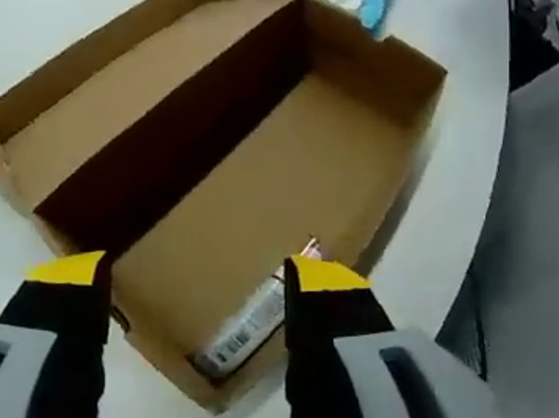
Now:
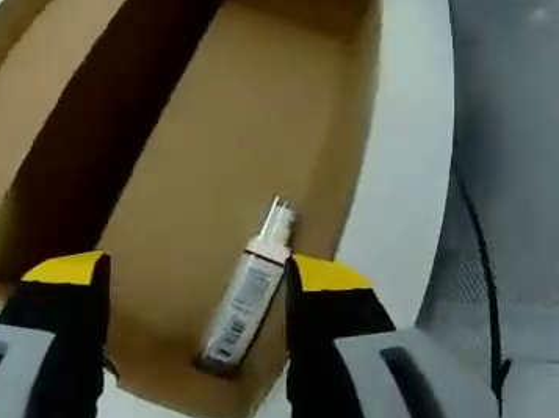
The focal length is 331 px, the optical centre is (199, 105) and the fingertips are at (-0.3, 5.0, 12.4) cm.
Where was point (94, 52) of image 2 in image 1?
[188, 84]
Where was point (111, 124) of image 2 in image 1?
[189, 144]
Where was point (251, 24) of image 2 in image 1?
[328, 95]
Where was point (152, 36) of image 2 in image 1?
[245, 82]
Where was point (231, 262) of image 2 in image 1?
[256, 283]
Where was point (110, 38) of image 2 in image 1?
[206, 76]
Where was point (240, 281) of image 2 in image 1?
[259, 300]
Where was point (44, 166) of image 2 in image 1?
[111, 164]
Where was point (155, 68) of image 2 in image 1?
[239, 110]
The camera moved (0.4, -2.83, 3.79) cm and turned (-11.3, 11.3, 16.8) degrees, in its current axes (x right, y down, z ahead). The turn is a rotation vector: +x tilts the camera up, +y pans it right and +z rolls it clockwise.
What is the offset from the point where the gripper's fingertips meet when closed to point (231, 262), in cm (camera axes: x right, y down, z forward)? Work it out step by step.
Same point in image 1: (256, 283)
Lens distortion: too large to triangulate
Depth by eye ≈ 20.3 cm
Right of the camera ≈ 2.1 cm
Down from the camera ≈ 10.5 cm
Offset = (right, down, depth) − fingertips = (2.1, 10.5, 20.3) − (-0.3, 5.0, 12.4) = (2.4, 5.5, 7.9) cm
Between the fingers? no
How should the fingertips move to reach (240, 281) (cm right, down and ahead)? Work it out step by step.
Same point in image 1: (259, 300)
Lens distortion: noticeable, but triangulation still works here
Without the rotation = (259, 300) rotated by (11.3, -11.3, -16.8) degrees = (230, 204)
Parallax in y = 204 − 281 = -77 px
Pixels from centre = 204 − 105 = 99 px
Depth = (focal length × move down − pixels from centre × move ahead) ÷ parallax = (331 × (-2.83) − 99 × 3.79) ÷ (-77) = (-936.73 − 375.21) ÷ (-77) = -1311.94 ÷ (-77) = 17.0 cm
Right of the camera ≈ 2.3 cm
Down from the camera ≈ 10.1 cm
Offset = (right, down, depth) − fingertips = (2.3, 10.1, 17.0) − (-0.3, 5.0, 12.4) = (2.6, 5.1, 4.6) cm
Between the fingers? no
